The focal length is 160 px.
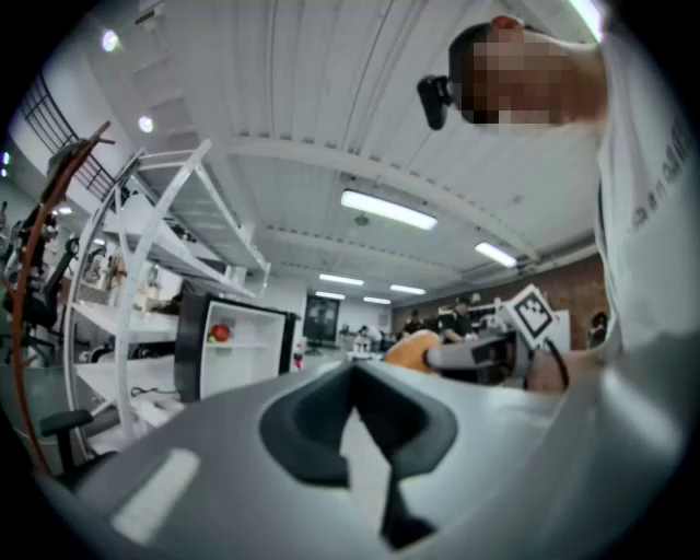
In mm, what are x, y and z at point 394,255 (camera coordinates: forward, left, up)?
(3535, -930, 543)

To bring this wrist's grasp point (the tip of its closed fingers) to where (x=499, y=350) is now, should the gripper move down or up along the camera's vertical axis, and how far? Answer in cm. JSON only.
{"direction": "down", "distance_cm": 3.3}

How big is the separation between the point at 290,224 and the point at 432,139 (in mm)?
2558

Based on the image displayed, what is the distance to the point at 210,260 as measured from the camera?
357.4cm

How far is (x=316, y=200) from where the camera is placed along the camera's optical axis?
7.326 feet

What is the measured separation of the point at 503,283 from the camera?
10.388 ft

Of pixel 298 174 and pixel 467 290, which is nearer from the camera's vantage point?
pixel 298 174

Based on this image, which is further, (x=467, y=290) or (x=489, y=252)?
(x=467, y=290)

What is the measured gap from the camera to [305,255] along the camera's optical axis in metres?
4.075

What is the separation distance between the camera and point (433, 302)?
526.5cm

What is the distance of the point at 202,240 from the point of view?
1.364 metres

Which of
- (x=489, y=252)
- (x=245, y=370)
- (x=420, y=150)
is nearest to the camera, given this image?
(x=245, y=370)

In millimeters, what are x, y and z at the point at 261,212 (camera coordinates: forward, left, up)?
(2532, 1557, 1168)

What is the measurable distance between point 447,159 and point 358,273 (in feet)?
12.765

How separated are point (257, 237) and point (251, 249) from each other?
1891 mm

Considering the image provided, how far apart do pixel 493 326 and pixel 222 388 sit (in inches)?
40.66

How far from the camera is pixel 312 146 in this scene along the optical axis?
136.7cm

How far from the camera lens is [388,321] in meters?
5.850

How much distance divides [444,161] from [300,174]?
1.655 meters

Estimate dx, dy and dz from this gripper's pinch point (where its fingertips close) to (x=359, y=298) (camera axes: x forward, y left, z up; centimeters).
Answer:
(539.4, -23.9, -55.6)

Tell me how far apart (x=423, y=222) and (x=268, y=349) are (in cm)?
203.9

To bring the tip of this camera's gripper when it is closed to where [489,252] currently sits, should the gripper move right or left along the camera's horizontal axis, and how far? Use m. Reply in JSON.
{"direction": "right", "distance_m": 2.282}

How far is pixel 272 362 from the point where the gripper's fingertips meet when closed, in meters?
0.822

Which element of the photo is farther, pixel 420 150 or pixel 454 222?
pixel 454 222

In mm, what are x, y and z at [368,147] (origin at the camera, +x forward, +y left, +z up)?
(1357, -158, 1308)

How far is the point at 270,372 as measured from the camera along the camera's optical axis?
0.717m

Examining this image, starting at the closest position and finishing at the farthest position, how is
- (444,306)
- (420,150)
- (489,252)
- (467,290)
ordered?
(420,150) < (489,252) < (467,290) < (444,306)
